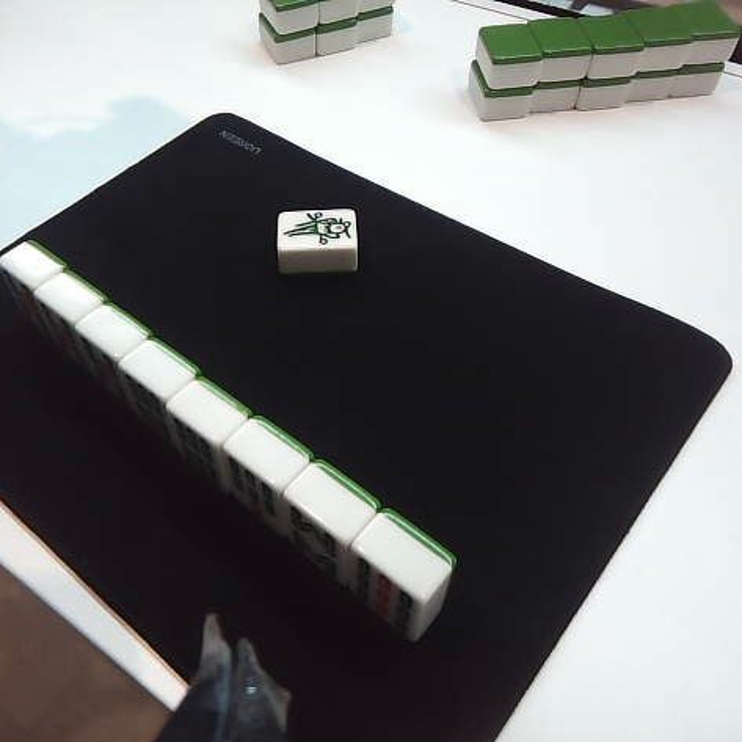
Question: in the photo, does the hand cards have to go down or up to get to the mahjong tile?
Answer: up

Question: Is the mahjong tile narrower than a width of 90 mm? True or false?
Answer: true

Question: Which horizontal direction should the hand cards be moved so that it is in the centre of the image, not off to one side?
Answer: right

